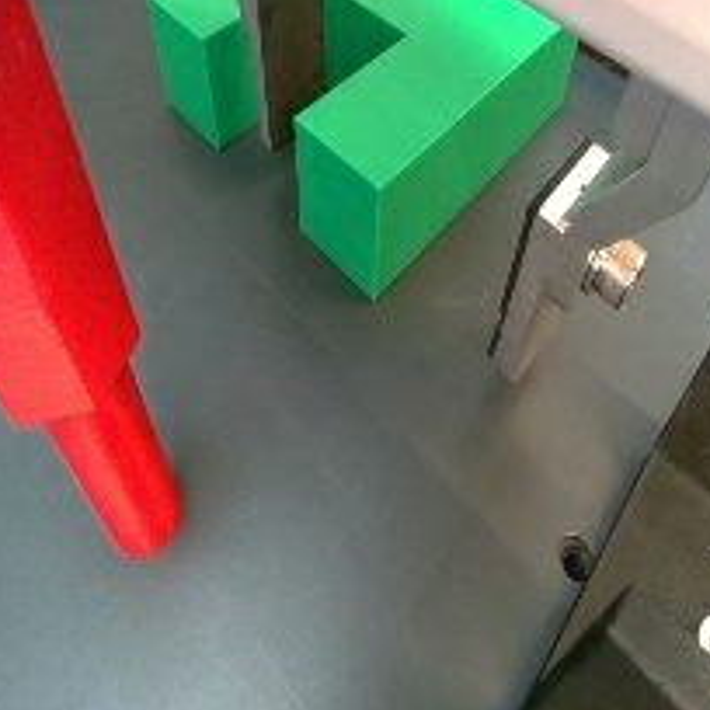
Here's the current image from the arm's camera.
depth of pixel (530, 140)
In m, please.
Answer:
Depth: 0.184m.
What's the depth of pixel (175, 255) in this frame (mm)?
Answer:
Roughly 156mm from the viewpoint.
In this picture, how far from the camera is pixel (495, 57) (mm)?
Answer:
The camera is 154mm from pixel (495, 57).
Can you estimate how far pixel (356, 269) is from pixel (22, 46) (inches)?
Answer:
About 4.0in, straight-line.
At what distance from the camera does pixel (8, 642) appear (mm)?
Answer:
108mm from the camera.
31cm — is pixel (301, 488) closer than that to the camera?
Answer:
yes
